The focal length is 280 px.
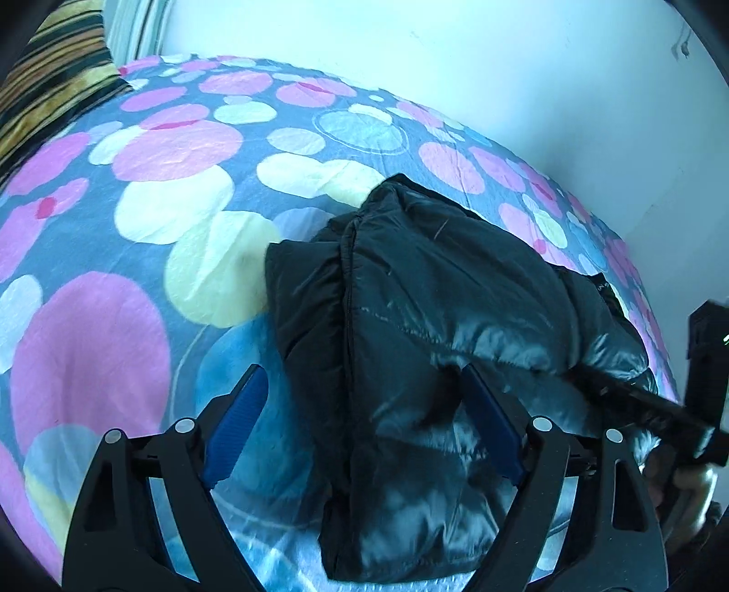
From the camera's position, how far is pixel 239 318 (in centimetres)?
16.2

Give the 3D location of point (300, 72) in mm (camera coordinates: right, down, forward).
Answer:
(-156, -533, 507)

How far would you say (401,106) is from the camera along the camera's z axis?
1.777 ft

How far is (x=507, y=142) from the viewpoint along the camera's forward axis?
659mm

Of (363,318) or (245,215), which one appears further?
(245,215)

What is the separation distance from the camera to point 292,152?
11.64 inches

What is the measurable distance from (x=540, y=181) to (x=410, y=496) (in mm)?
795

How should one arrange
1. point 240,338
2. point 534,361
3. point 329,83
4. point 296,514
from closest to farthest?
point 296,514
point 534,361
point 240,338
point 329,83

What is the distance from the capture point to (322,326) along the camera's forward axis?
12.8 centimetres

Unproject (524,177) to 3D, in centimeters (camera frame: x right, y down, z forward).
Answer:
(38.6, -28.4, 56.2)

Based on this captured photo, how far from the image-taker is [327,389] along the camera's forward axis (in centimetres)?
11.4

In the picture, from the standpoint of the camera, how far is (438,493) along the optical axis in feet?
0.29

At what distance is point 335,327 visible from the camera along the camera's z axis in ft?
0.41

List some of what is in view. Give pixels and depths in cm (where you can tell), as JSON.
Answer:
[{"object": "pale wall", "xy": [456, 68], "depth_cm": 52.4}, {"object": "striped pillow", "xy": [41, 87]}, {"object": "black quilted puffer jacket", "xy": [424, 337], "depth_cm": 12.3}, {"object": "polka-dot bedspread", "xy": [137, 219], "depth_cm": 17.1}]

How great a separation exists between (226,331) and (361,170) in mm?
256

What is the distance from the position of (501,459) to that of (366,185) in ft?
0.98

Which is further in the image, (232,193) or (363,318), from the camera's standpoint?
(232,193)

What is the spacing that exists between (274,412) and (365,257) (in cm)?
9.4
